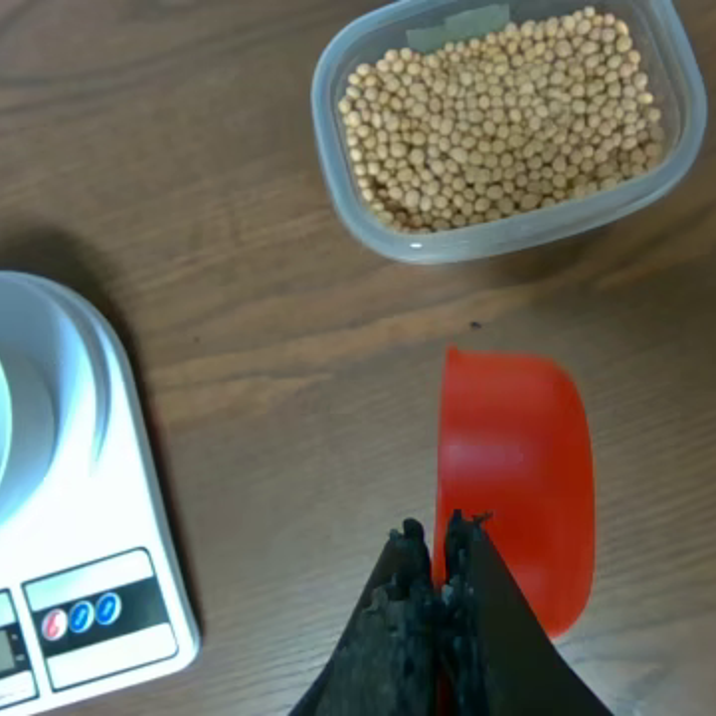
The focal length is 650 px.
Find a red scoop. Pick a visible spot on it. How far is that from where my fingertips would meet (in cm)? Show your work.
Where the fingertips would meet: at (418, 592), depth ≈ 9.5 cm
Red scoop: at (516, 458), depth ≈ 11.2 cm
Ahead = object depth − fingertip depth = 11.2 − 9.5 = 1.7 cm
Right of the fingertips ≈ 1.7 cm
Down from the fingertips ≈ -1.7 cm
Straight-line distance = √(ahead² + right² + down²) = √(1.7² + 1.7² + (-1.7)²) = 2.9 cm
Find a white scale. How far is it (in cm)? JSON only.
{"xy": [42, 619], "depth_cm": 31.0}
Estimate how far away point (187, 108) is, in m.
0.363
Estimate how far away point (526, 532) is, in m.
0.108
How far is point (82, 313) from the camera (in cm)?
32.5
